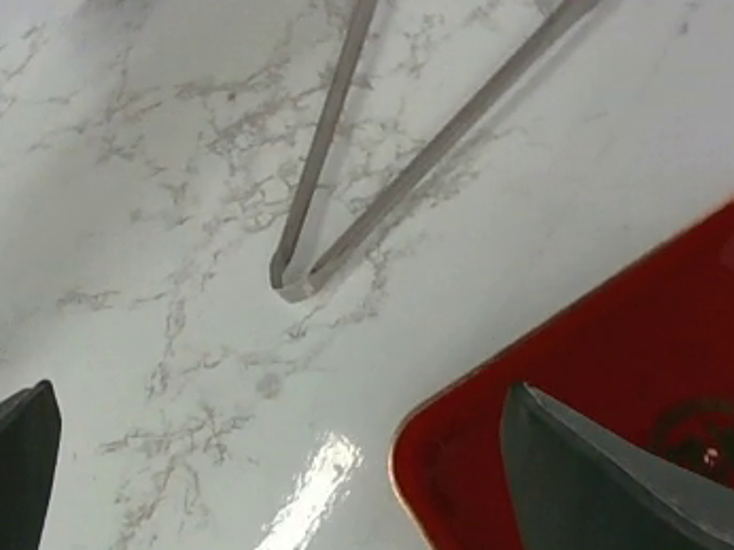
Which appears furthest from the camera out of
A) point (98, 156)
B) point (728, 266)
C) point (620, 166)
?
point (98, 156)

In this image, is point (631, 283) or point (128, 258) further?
point (128, 258)

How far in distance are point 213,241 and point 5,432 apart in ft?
1.105

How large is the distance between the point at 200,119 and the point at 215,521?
0.754 ft

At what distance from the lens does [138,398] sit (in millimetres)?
426

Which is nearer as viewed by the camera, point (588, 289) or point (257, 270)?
point (588, 289)

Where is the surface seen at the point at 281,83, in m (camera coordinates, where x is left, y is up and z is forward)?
(0.050, 0.110, 0.481)

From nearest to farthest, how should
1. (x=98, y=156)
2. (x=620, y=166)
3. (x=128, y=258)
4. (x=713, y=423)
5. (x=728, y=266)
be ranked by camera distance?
(x=713, y=423) → (x=728, y=266) → (x=620, y=166) → (x=128, y=258) → (x=98, y=156)

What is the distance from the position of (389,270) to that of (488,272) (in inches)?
1.94

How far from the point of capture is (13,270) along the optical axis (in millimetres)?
473

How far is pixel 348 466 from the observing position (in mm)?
391

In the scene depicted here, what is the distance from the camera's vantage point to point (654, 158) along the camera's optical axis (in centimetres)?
41.7

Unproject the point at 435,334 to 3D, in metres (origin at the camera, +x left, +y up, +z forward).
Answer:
(-0.033, -0.029, 0.407)

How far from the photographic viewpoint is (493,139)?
1.442ft

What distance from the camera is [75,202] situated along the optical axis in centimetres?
48.1

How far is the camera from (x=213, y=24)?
1.667 ft

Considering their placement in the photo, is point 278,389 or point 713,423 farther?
point 278,389

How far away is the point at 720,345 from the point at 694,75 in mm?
140

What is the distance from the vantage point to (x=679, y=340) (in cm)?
38.0

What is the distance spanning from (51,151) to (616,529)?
0.469 metres

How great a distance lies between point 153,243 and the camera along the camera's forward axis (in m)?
0.459

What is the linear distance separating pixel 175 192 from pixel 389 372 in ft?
0.545

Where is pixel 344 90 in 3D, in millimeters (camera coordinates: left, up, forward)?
(13, 102, 461)
